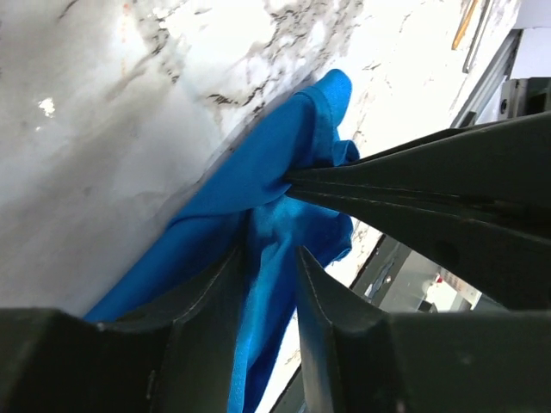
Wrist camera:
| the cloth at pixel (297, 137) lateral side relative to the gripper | right |
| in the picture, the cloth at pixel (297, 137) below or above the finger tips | above |
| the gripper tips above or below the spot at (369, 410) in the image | above |
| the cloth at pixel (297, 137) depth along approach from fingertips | 1.3 inches |
